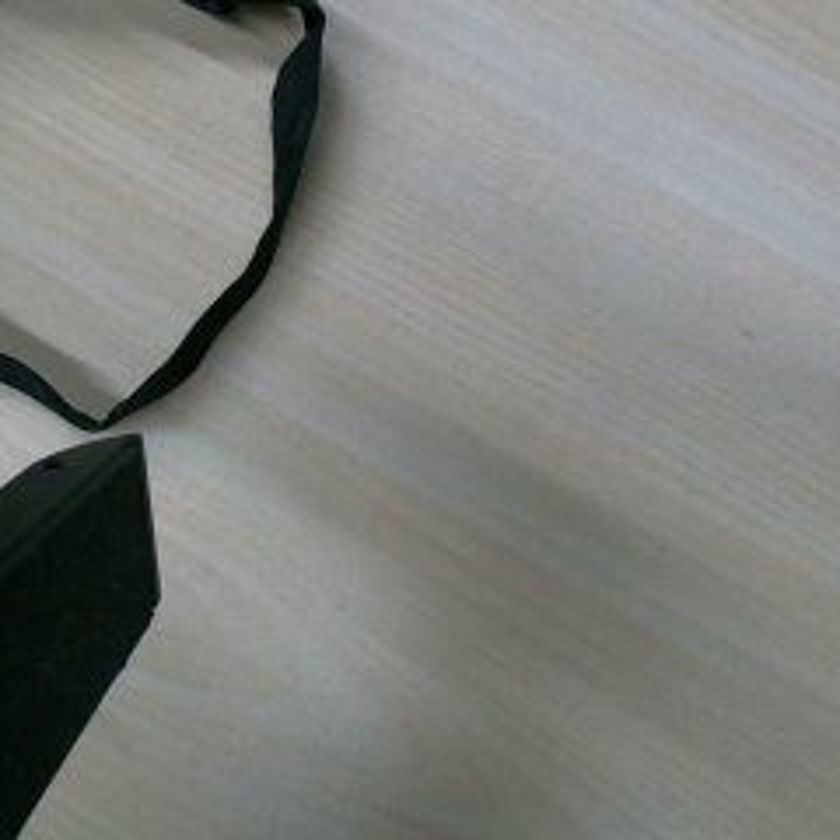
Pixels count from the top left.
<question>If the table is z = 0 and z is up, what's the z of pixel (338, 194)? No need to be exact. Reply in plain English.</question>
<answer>Its height is 0 centimeters.</answer>
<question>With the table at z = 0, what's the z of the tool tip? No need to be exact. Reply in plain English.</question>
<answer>I'd estimate 4 centimeters.</answer>
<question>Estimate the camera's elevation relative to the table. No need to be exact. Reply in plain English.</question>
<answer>The camera is at 16 centimeters.</answer>
